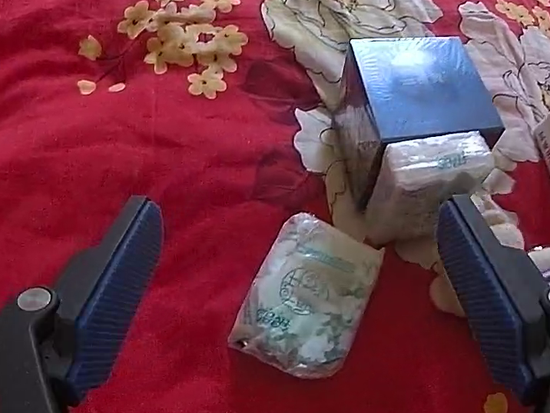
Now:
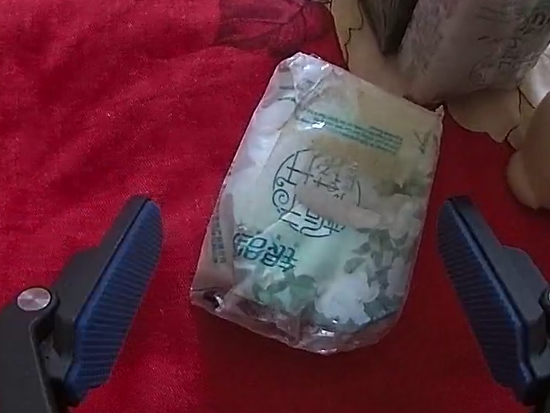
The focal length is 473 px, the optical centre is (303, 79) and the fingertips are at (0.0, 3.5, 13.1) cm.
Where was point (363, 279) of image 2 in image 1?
[325, 339]
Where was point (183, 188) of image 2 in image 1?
[228, 281]
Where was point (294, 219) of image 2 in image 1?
[291, 304]
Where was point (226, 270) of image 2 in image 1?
[251, 328]
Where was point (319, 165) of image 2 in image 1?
[307, 277]
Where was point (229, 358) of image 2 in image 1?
[247, 377]
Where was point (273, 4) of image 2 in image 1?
[288, 176]
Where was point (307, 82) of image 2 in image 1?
[304, 230]
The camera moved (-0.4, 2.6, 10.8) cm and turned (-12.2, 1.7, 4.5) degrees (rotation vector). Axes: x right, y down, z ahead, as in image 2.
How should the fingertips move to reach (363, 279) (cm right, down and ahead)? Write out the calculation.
In image 1: (325, 339)
Lens distortion: too large to triangulate
Estimated depth ≈ 11.5 cm
Right of the camera ≈ 1.6 cm
Down from the camera ≈ 5.2 cm
From the fingertips = (right, down, depth) − fingertips = (1.6, 5.2, 11.5) − (0.0, 3.5, 13.1) = (1.6, 1.7, -1.6) cm
If I closed now, would that point be between the fingertips? maybe
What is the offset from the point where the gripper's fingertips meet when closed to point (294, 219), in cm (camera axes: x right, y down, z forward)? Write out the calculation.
In image 1: (291, 304)
Lens distortion: too large to triangulate
Estimated depth ≈ 12.0 cm
Right of the camera ≈ -0.2 cm
Down from the camera ≈ 3.7 cm
From the fingertips = (right, down, depth) − fingertips = (-0.2, 3.7, 12.0) − (0.0, 3.5, 13.1) = (-0.2, 0.2, -1.1) cm
If I closed now, would that point be between the fingertips? yes
